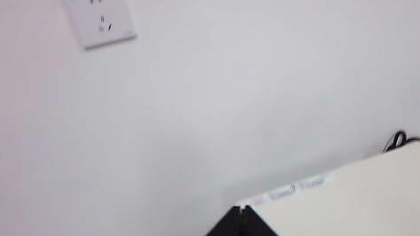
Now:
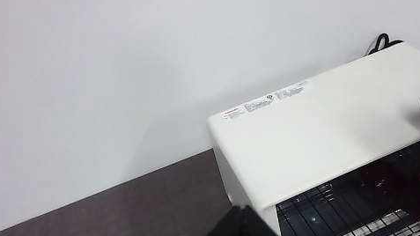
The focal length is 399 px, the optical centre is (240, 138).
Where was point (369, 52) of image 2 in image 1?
[387, 148]
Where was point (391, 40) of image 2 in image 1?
[408, 137]
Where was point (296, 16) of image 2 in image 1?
[317, 112]
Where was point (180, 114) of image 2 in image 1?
[207, 199]
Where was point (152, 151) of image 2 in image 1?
[177, 234]
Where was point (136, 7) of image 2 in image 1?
[176, 102]
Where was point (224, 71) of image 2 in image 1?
[250, 160]
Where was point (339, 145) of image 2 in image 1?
out of view
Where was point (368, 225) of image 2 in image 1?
out of view
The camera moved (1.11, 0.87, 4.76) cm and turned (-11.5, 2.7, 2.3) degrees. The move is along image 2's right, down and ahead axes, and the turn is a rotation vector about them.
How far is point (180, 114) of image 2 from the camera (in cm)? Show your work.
In image 1: (207, 199)
Lens distortion: small
With the camera's turn undone = (207, 199) rotated by (11.5, -2.7, -2.3) degrees = (189, 120)
Shift in x = 189 − 180 = 9 px, too small to triangulate
Depth by eye ≈ 80.7 cm
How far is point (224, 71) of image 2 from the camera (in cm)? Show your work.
In image 1: (250, 160)
Lens distortion: small
With the camera's turn undone = (250, 160) rotated by (11.5, -2.7, -2.3) degrees = (230, 79)
Shift in y = 79 − 71 = 8 px, too small to triangulate
Depth by eye ≈ 78.6 cm
